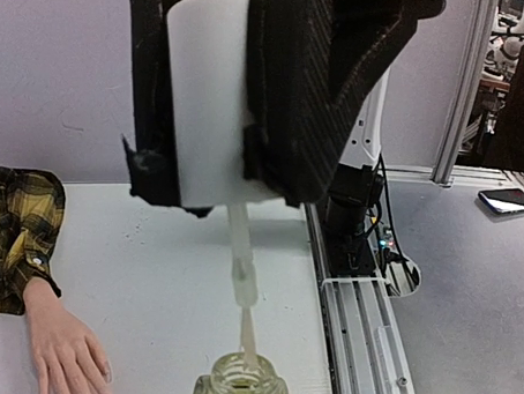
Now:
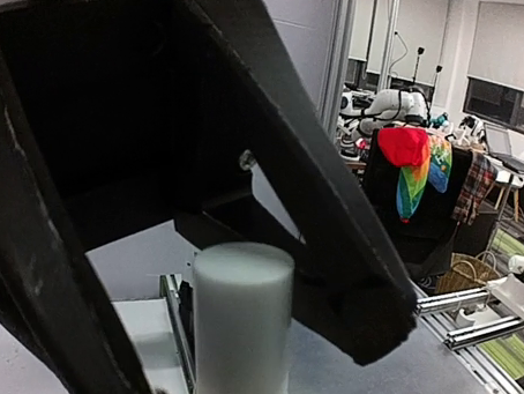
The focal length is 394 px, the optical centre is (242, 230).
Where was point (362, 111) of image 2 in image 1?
[508, 29]
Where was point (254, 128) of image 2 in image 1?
moved
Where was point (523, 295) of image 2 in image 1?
out of view
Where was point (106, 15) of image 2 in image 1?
moved
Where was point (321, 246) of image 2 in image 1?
moved
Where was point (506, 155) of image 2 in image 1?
out of view
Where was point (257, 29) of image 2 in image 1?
moved
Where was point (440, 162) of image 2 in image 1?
out of view
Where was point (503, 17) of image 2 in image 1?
out of view
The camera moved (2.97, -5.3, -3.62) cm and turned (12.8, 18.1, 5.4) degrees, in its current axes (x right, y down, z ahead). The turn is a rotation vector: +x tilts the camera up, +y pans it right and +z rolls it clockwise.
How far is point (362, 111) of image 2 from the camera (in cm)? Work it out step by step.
Match in image 1: (508, 29)
Lens distortion: too large to triangulate
Estimated depth: about 206.5 cm
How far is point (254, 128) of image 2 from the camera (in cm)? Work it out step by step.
Match in image 1: it moved, so can't triangulate
Estimated depth: about 6.8 cm
